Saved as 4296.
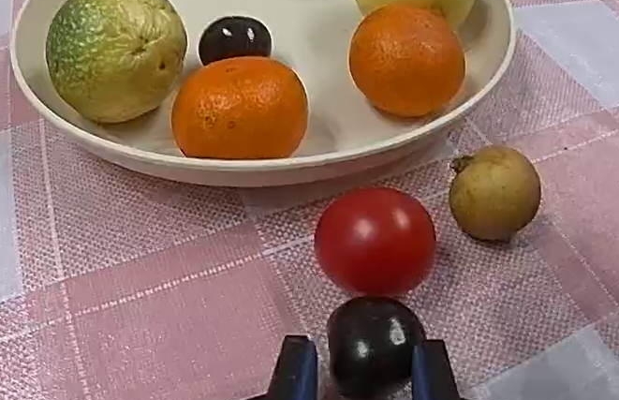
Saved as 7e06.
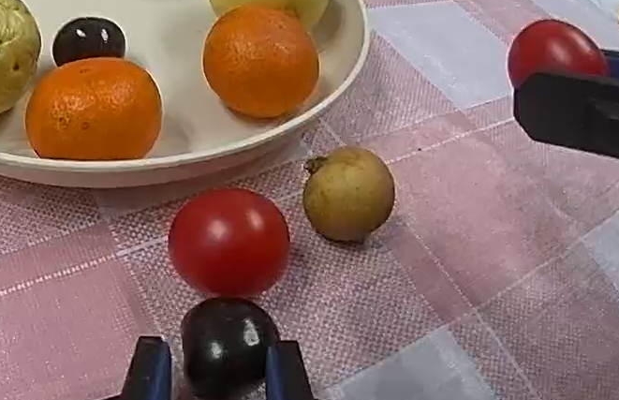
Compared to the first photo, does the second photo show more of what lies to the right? Yes
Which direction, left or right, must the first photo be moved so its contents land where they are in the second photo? Left
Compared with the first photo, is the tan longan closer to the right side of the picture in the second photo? No
